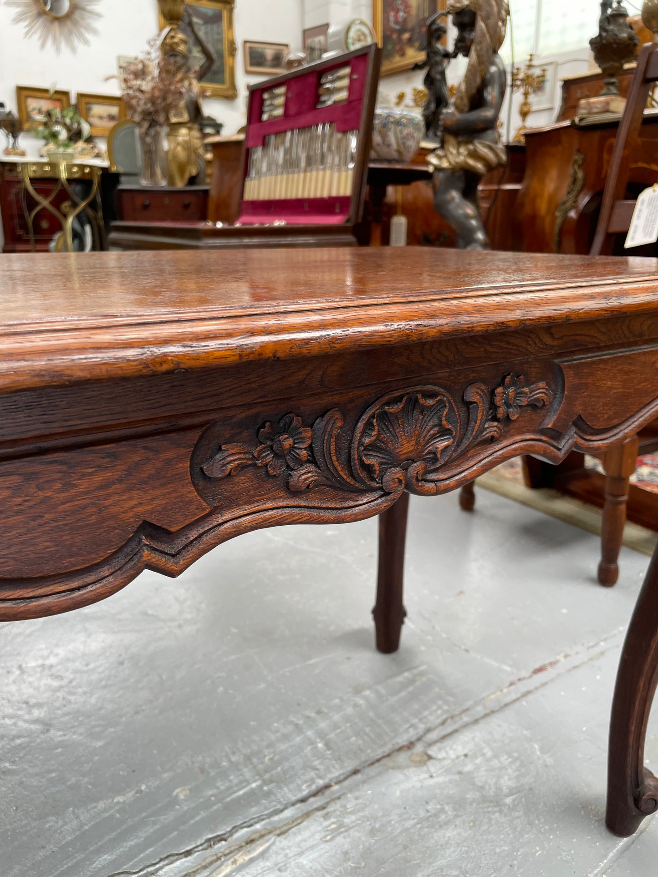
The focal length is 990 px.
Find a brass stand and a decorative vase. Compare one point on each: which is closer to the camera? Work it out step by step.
Brass stand: pixel (73, 204), depth ≈ 505.9 cm
Decorative vase: pixel (153, 155), depth ≈ 386.4 cm
Compare the depths: 386.4 < 505.9
Answer: decorative vase
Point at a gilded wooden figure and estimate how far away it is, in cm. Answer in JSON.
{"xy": [188, 108], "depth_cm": 393.4}
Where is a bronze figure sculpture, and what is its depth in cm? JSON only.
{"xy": [435, 75], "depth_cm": 401.2}
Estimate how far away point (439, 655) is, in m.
2.195
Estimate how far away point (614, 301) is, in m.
1.653
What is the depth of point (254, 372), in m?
1.566
